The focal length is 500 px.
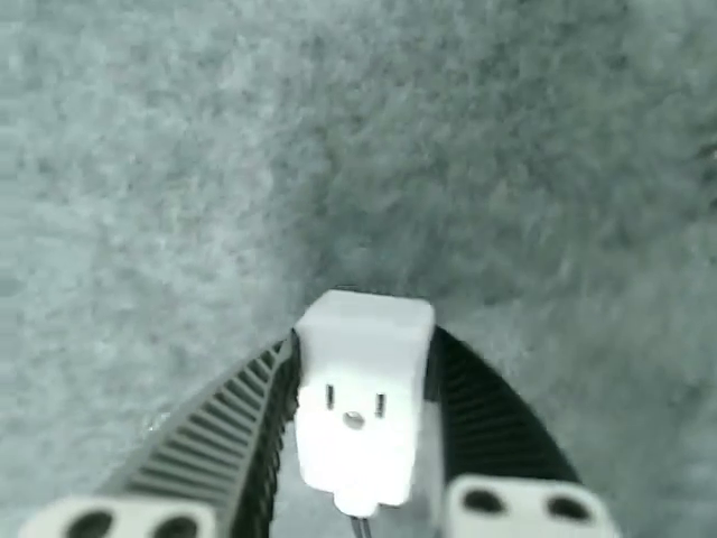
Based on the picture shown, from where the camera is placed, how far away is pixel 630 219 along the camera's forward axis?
12.6 centimetres

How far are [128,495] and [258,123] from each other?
0.08 meters

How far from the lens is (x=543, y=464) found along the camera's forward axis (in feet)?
0.27

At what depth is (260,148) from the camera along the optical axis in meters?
0.12

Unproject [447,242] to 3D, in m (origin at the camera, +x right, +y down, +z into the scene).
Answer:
(0.023, -0.007, 0.126)

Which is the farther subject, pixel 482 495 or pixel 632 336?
pixel 632 336

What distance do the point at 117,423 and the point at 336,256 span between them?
3.03 inches

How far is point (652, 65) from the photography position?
11.5 centimetres

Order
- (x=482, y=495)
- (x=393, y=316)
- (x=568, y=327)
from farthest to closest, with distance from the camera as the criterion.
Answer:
1. (x=568, y=327)
2. (x=393, y=316)
3. (x=482, y=495)

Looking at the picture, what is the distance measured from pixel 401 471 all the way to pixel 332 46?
9.9 centimetres

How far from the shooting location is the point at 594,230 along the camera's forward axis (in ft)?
0.41

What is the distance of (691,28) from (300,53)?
8.8 cm

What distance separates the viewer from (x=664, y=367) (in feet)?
0.46

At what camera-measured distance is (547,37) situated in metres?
0.11

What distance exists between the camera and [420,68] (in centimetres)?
11.4

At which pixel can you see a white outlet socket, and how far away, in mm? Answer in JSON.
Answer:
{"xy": [362, 393], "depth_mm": 115}

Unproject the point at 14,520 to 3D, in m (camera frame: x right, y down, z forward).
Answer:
(-0.101, 0.074, 0.149)

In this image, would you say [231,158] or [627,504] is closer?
[231,158]
